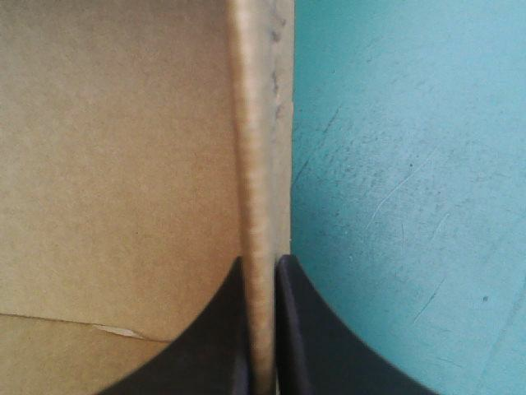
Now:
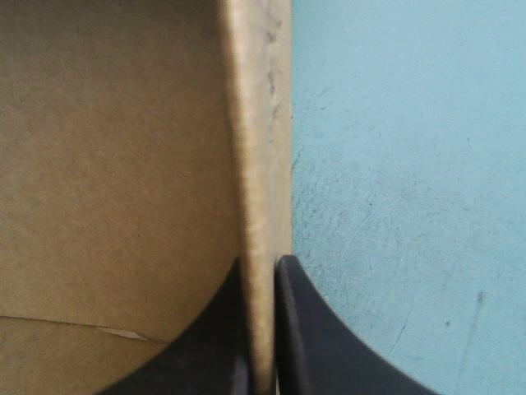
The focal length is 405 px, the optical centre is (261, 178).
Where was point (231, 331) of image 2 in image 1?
on the gripper
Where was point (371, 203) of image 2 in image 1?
[411, 164]
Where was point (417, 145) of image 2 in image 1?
[475, 100]
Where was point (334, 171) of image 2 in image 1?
[373, 129]
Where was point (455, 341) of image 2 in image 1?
[492, 319]
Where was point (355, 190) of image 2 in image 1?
[395, 149]
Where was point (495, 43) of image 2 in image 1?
out of view
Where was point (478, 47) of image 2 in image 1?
out of view
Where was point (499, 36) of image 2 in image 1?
out of view
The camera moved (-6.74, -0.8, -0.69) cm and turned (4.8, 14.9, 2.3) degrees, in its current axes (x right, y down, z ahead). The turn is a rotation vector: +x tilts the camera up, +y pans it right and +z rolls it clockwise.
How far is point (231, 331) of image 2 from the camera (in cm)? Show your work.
Match in image 1: it moves with the camera, so can't triangulate
Depth by eye: about 7.9 cm
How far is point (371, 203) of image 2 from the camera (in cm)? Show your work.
Match in image 1: (411, 164)
Lens distortion: small
Corrected for the turn = (411, 164) rotated by (-4.8, -14.9, -2.3) degrees = (299, 194)
Disparity in x = 299 - 371 = -72 px
Pixels from centre = 299 - 261 = 38 px
Depth = (focal length * move right - pixels from centre * move ahead) / disparity = (405 * (-6.74) - 38 * (-0.69)) / (-72) = (-2729.7 - (-26.22)) / (-72) = -2703.48 / (-72) = 37.5 cm
